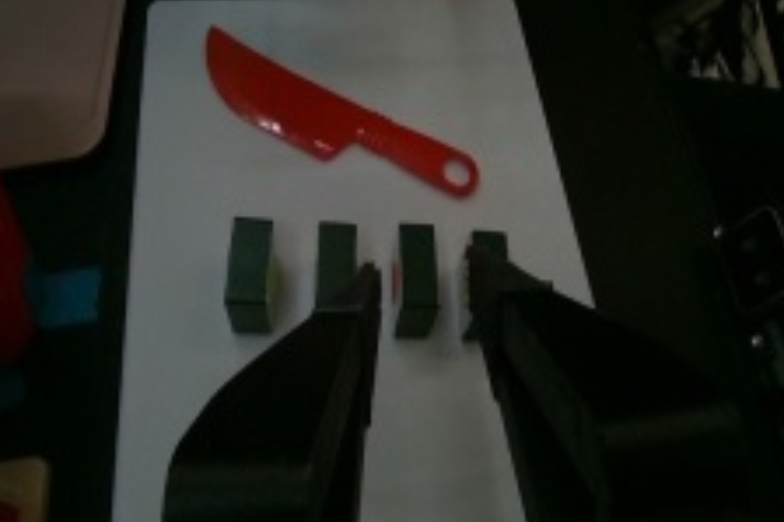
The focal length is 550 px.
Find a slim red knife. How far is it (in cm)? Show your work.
Location: (260, 92)
Opposite edges: (208, 63), (467, 194)
Size in the image = sqrt((467 - 208)^2 + (194 - 63)^2) = 290 px
Real size ≈ 17.6 cm
Depth = focal length * real size / size in the image = 550 * 17.6 / 290 = 33.4 cm
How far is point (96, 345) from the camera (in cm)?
27.7
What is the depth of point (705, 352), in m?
0.327
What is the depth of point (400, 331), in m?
0.293
